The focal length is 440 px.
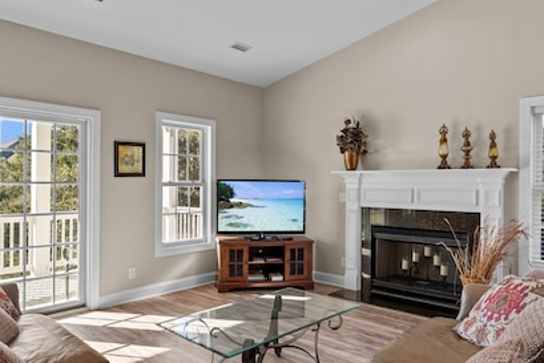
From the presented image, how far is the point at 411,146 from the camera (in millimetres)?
4916

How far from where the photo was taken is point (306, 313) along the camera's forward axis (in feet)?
9.63

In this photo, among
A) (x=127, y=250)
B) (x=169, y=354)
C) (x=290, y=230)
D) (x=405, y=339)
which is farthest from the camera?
(x=290, y=230)

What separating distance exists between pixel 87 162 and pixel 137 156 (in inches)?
21.7

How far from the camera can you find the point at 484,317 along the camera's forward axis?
2.38 m

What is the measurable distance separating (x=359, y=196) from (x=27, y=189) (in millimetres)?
3485

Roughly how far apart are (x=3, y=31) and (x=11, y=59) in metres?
0.23

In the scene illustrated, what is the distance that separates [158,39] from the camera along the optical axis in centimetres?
436

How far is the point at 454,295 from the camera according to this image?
4606 mm

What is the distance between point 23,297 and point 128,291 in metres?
1.02

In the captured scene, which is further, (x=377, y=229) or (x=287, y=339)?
(x=377, y=229)

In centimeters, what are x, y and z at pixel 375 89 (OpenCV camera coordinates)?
(118, -105, 516)

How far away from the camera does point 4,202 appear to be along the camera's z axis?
375 cm

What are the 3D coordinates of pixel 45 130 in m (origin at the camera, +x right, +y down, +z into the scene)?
(-2.11, -0.47, 4.01)

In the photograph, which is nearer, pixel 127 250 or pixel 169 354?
pixel 169 354

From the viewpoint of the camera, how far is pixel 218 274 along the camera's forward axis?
5.08 metres

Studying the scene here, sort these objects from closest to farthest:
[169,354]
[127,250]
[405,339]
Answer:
1. [405,339]
2. [169,354]
3. [127,250]

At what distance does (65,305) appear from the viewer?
4175 millimetres

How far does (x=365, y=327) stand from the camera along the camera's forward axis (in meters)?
3.95

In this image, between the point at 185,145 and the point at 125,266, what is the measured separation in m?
1.61

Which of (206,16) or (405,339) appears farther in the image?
(206,16)

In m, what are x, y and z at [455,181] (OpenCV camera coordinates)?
(1.81, 0.00, 4.52)

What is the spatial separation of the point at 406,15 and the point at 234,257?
10.7ft
